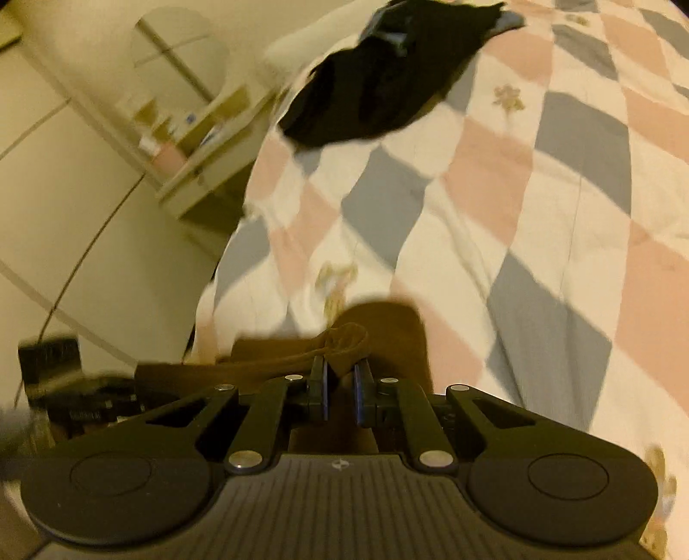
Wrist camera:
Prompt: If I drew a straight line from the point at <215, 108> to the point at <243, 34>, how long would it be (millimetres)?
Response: Best guess: 332 mm.

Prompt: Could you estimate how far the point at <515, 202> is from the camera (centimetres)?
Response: Approximately 28.1 cm.

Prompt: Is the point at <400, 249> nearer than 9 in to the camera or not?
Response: nope

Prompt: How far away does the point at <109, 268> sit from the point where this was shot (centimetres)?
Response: 108.8 cm, roughly.

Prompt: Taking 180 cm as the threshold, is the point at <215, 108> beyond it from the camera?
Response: nope

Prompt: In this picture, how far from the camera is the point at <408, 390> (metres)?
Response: Approximately 0.089 m.

